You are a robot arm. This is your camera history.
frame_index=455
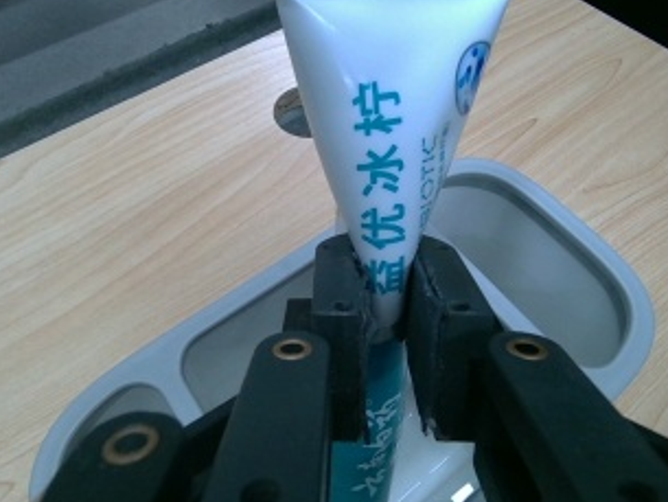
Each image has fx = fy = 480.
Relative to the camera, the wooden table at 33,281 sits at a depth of twenty-five centimetres.
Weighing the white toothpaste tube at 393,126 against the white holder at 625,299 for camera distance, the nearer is the white toothpaste tube.
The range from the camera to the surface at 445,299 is eight centimetres.
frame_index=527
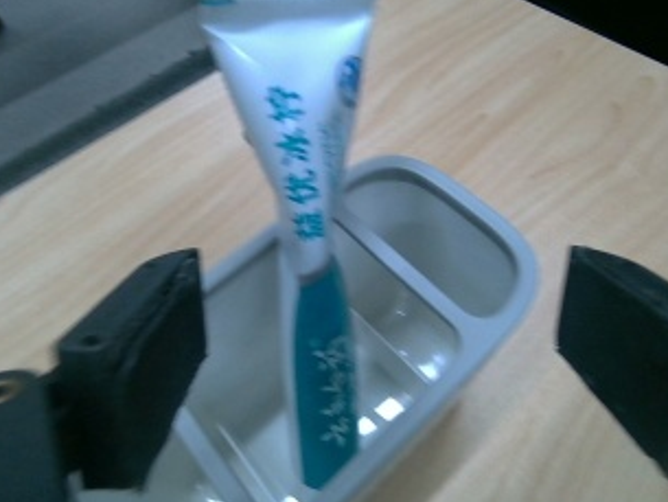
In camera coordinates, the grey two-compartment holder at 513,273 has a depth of fifteen centimetres.
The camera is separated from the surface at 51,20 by one hundred forty-nine centimetres.
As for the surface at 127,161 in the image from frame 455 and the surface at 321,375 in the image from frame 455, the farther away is the surface at 127,161 in the image from frame 455.
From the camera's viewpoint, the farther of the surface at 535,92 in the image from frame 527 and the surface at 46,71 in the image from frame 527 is the surface at 46,71 in the image from frame 527.
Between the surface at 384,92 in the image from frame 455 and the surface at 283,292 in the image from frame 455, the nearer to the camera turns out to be the surface at 384,92 in the image from frame 455.
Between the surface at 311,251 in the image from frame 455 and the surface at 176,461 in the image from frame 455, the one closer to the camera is the surface at 176,461 in the image from frame 455.
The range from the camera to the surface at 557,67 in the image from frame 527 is thirty-six centimetres.
